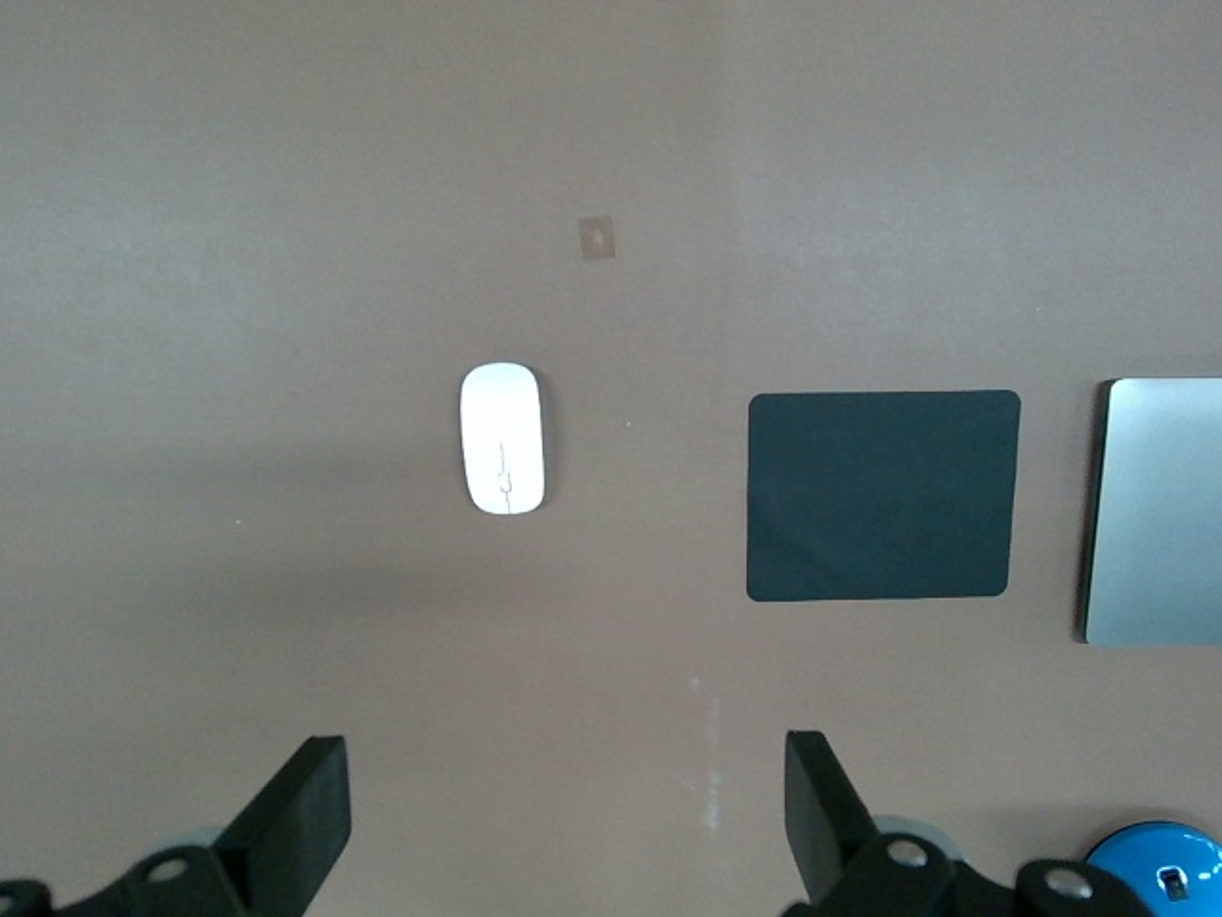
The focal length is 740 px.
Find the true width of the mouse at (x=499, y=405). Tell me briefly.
My estimate is 5.7cm.
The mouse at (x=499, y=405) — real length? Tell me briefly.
Approximately 11.1cm.
